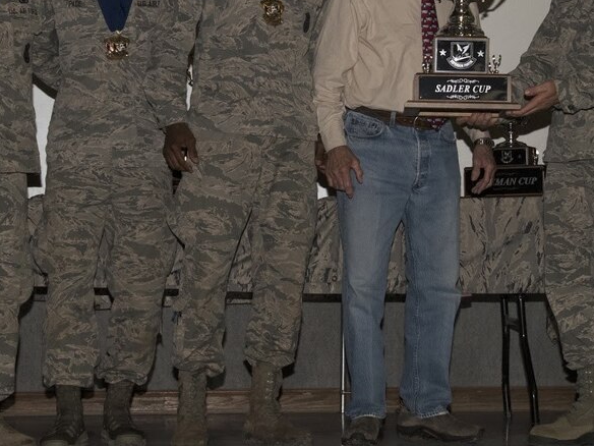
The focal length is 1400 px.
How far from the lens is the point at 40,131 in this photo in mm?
5907

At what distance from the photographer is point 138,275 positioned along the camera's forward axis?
4516mm

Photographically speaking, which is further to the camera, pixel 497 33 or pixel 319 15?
pixel 497 33

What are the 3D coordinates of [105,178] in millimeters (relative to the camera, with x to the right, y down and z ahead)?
(-625, -144, 4525)

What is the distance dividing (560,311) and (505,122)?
0.67 meters

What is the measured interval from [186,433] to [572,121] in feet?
5.15

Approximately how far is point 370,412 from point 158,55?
4.38 ft

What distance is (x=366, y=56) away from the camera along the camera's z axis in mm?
4443

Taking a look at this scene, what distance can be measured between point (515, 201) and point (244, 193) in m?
1.25

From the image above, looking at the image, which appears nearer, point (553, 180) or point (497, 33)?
point (553, 180)

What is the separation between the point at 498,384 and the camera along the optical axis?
598 centimetres

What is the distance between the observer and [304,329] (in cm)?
587

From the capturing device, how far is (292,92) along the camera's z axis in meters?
4.45

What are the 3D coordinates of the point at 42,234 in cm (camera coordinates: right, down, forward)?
(-84, 4, 458)

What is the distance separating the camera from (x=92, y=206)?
452 centimetres

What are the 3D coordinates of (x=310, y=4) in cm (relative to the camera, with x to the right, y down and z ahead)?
(4, -71, 453)

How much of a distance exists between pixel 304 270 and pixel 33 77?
1.13m

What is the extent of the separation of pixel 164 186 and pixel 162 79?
364 millimetres

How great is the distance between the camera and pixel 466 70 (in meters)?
4.32

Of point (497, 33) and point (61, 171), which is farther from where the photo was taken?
point (497, 33)

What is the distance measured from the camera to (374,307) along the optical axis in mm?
4514
